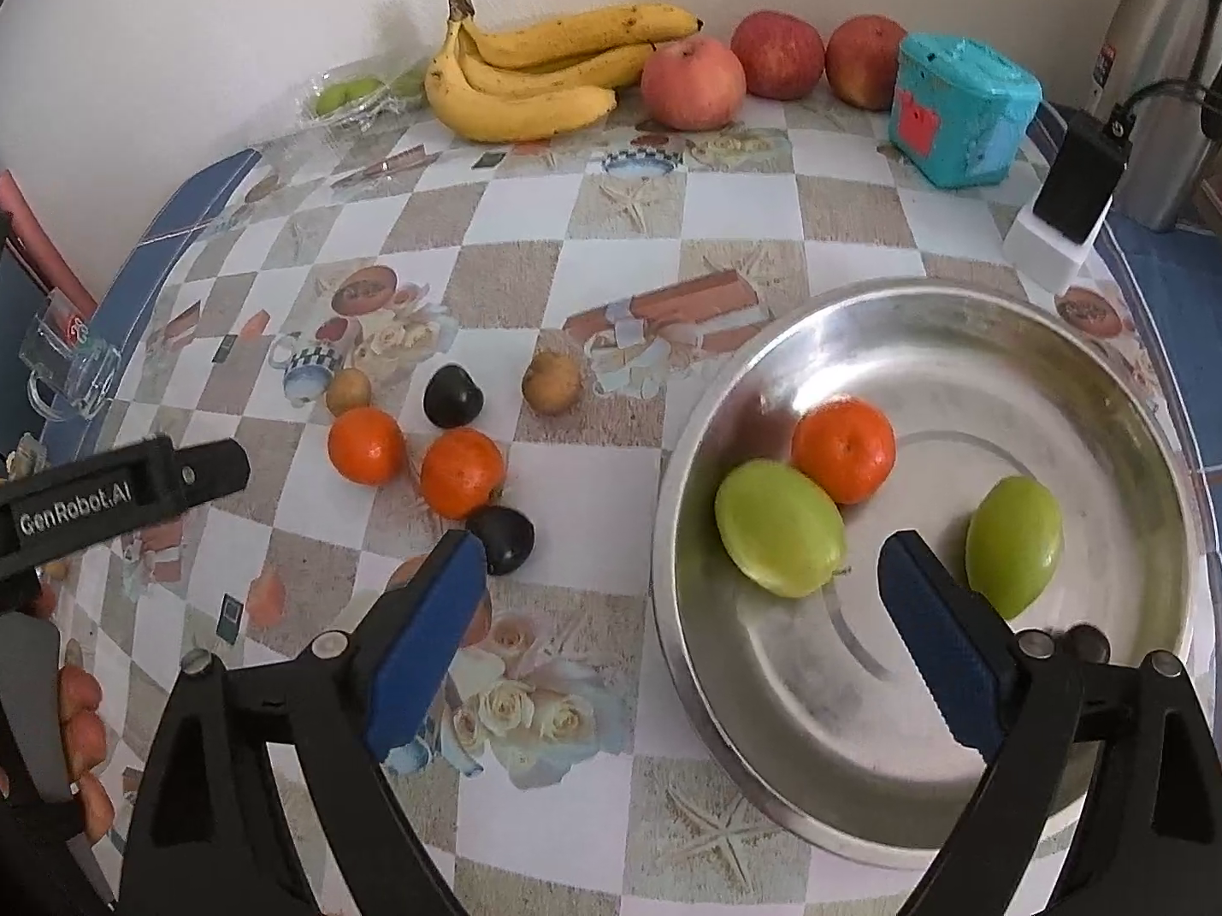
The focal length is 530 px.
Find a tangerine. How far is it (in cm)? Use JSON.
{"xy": [844, 450], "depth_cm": 17.6}
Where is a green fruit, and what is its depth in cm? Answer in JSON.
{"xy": [780, 527], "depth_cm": 16.2}
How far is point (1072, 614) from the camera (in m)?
0.159
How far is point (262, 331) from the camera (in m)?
0.275
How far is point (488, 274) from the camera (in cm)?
27.4
